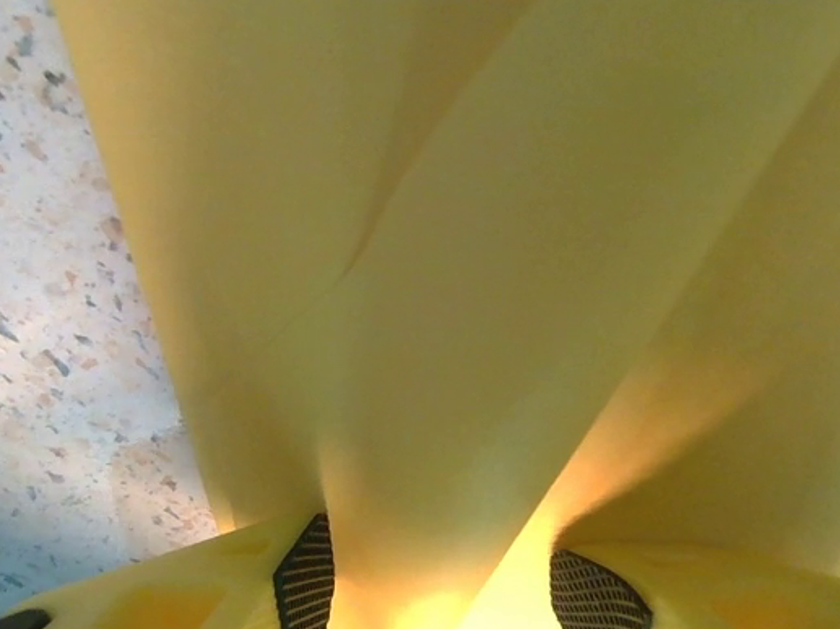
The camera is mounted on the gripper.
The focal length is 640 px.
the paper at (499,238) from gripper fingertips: 5 cm.
